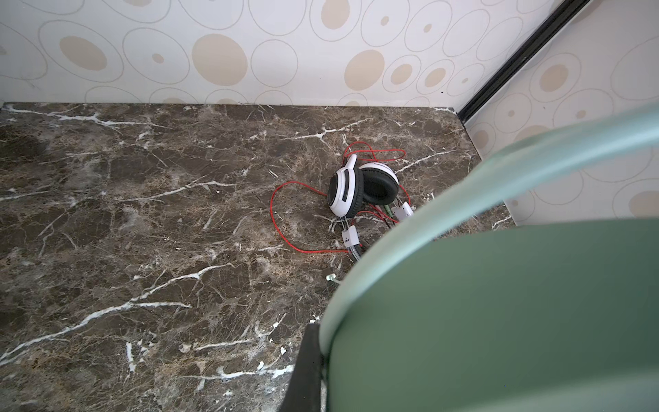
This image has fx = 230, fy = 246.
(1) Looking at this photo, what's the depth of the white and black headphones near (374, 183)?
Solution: 18.7in
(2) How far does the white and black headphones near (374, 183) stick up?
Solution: 3.9in
